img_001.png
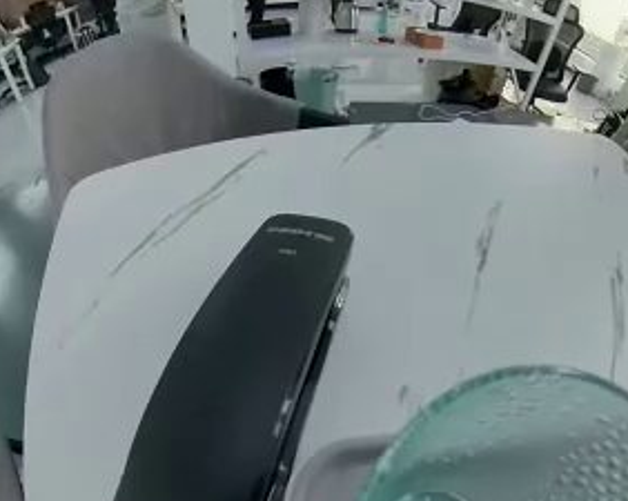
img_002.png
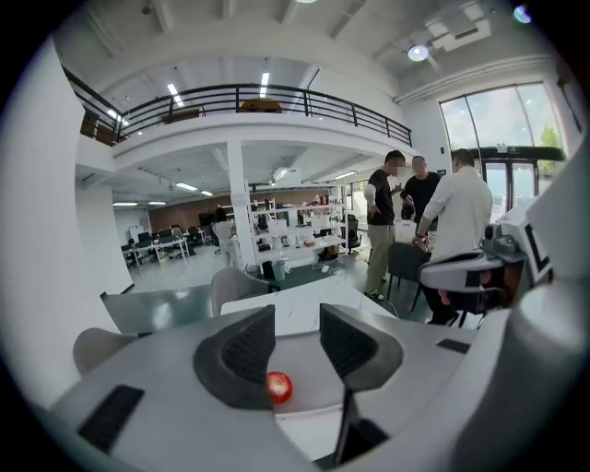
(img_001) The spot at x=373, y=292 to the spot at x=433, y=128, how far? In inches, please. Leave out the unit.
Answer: 9.9
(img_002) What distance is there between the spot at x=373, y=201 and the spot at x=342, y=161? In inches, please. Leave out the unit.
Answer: 143.4
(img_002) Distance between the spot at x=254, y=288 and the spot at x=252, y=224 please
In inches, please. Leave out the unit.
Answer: 57.1
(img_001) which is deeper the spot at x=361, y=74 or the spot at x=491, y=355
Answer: spot at x=361, y=74
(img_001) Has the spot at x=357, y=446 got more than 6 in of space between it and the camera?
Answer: no
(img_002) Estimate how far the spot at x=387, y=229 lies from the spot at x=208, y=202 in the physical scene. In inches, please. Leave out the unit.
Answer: 248.3
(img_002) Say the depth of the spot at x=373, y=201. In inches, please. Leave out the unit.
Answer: 49.5
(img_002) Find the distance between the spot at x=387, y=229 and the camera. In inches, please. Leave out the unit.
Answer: 53.9
